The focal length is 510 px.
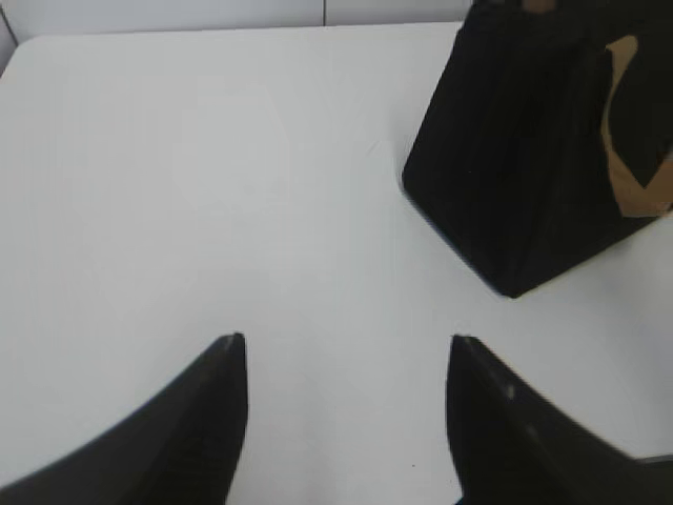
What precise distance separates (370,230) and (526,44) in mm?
194

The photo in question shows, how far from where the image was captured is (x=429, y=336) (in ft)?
1.236

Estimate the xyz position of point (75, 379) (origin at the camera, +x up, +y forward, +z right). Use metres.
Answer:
(-0.094, 0.346, -0.176)

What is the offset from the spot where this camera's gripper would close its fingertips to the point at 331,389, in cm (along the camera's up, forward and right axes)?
(-6.9, 22.7, -0.7)

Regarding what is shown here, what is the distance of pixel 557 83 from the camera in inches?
11.67

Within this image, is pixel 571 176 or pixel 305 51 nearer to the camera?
pixel 571 176

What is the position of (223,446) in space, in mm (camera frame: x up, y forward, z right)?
(-40, 99, -22)

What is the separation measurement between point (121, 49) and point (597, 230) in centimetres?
55.5

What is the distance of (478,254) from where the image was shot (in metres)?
0.406

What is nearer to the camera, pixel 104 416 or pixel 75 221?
pixel 104 416

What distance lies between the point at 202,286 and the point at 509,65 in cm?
26.6

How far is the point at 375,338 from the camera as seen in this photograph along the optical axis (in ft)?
1.227

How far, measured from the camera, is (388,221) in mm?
451

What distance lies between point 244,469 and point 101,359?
0.418 feet

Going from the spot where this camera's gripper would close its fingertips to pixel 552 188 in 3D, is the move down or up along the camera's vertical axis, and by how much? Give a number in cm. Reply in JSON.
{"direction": "up", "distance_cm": 6.4}

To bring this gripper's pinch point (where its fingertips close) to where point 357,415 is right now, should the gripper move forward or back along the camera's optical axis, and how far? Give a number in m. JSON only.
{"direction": "forward", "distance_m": 0.216}

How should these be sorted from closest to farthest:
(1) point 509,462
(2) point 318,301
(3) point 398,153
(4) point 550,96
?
(1) point 509,462 < (4) point 550,96 < (2) point 318,301 < (3) point 398,153

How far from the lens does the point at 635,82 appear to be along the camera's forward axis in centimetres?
30.3

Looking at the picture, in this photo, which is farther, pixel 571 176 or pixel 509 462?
pixel 571 176

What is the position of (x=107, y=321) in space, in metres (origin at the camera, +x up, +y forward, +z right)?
(-0.060, 0.375, -0.167)

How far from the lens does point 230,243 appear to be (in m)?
0.428

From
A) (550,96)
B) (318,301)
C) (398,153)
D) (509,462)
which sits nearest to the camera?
(509,462)

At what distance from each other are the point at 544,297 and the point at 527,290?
0.016 metres

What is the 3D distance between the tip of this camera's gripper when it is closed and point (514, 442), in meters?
0.047

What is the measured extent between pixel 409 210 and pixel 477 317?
11.8cm

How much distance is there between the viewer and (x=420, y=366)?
36.0cm

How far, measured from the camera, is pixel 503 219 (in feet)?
1.213
